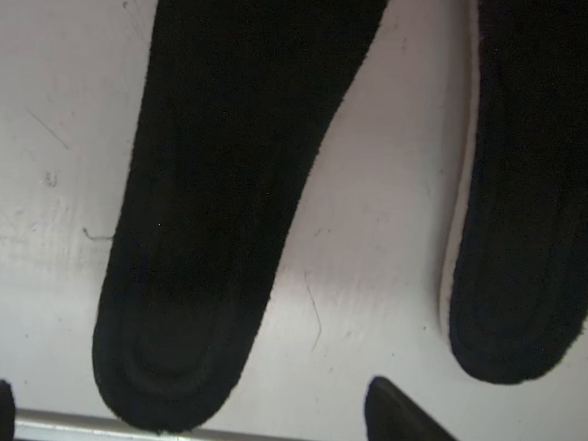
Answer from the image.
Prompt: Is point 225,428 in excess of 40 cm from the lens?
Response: No

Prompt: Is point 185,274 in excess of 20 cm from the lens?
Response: No

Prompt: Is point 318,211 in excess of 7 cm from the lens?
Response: Yes

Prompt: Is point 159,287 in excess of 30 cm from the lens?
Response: No

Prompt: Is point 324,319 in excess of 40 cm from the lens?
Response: No

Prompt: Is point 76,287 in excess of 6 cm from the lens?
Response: Yes

